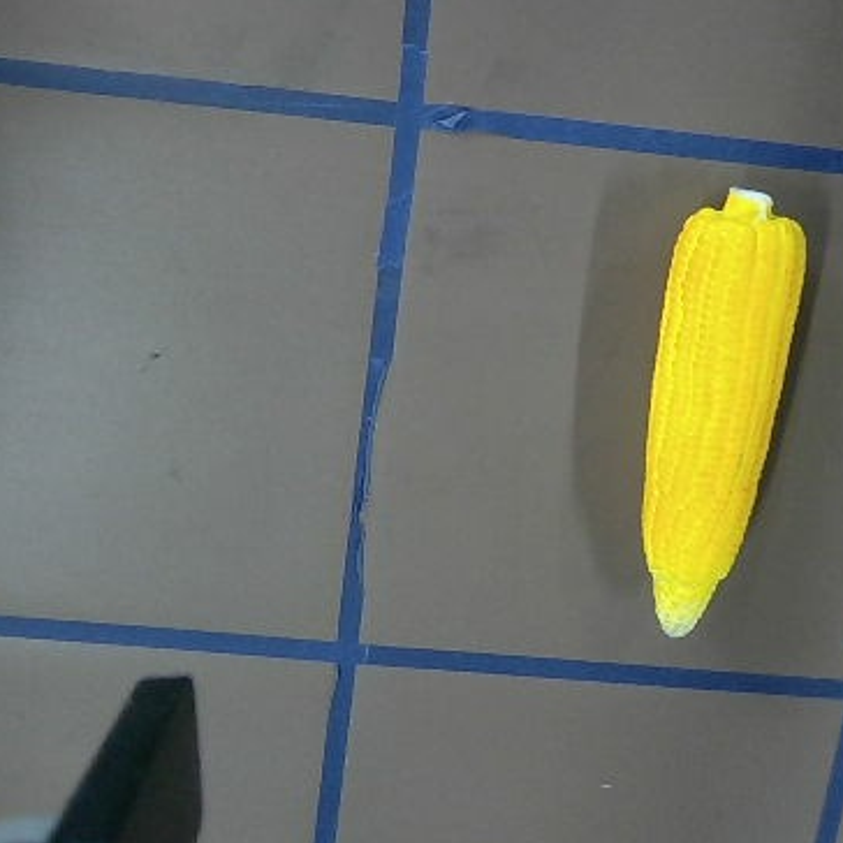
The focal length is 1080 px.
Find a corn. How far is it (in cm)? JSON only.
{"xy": [735, 283], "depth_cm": 40.6}
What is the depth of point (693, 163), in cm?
43.9
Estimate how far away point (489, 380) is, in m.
0.456
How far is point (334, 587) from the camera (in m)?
0.474
